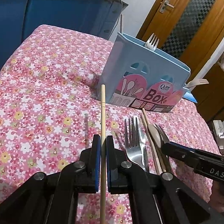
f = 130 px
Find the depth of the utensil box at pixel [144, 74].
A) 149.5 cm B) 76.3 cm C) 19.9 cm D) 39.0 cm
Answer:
C) 19.9 cm
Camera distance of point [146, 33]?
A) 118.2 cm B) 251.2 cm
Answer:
A) 118.2 cm
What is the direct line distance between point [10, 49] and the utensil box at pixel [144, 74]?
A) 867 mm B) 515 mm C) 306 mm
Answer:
B) 515 mm
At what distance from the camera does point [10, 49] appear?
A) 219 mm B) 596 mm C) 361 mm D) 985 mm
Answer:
C) 361 mm
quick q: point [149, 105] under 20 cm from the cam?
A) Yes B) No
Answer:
B) No
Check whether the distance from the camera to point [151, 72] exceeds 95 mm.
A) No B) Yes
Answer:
B) Yes
